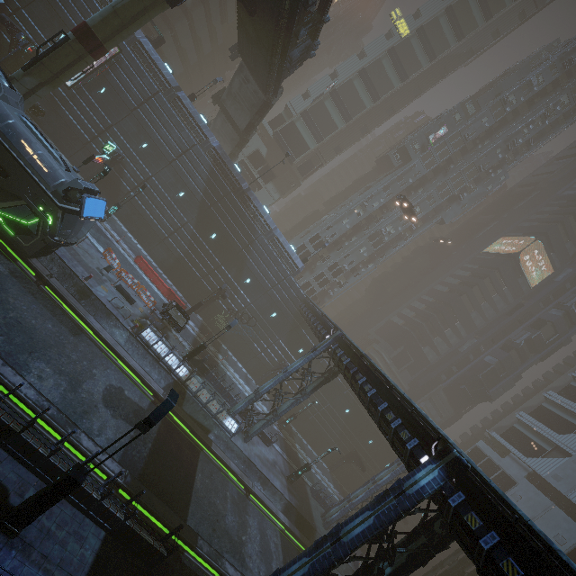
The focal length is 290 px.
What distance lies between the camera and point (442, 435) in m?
11.9

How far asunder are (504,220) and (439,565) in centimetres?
6570

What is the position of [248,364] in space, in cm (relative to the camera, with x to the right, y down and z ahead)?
(-509, 1000, 3744)

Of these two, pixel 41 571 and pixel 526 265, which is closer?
pixel 41 571

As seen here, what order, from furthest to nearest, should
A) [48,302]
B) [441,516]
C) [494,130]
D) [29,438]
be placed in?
[494,130] > [48,302] > [441,516] > [29,438]

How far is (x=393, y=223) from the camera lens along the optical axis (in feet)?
168

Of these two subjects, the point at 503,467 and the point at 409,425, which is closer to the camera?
the point at 409,425

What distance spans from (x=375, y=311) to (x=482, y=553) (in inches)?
2317

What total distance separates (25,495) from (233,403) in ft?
59.7

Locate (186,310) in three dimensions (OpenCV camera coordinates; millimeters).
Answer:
(-11437, 2491, 32531)

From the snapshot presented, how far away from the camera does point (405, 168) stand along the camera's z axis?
1955 inches

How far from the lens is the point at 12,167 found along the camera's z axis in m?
14.7

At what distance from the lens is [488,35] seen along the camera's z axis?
52.8m

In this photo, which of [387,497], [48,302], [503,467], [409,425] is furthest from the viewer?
[503,467]

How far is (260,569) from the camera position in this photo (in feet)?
58.7

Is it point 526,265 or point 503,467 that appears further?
point 526,265

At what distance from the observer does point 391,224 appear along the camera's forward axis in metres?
51.2

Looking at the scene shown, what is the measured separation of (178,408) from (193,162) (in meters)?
25.3

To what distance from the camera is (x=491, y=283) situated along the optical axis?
191 ft

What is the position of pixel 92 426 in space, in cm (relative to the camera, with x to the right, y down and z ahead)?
(-953, 672, 1402)

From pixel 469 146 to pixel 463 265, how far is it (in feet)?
83.5

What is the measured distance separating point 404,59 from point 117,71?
149ft

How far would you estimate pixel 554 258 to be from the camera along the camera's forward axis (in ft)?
193
